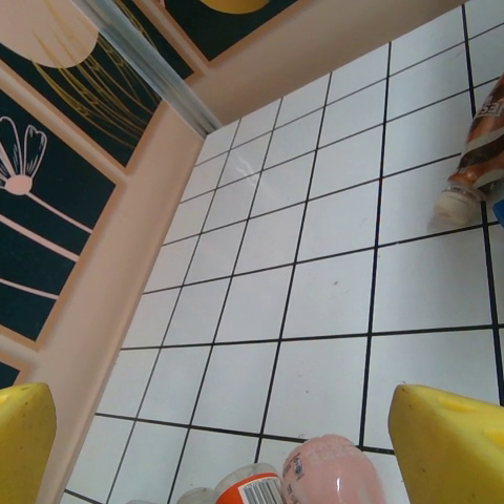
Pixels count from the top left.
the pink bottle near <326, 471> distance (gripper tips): 22 centimeters
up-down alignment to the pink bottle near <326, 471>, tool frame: down by 18 centimeters
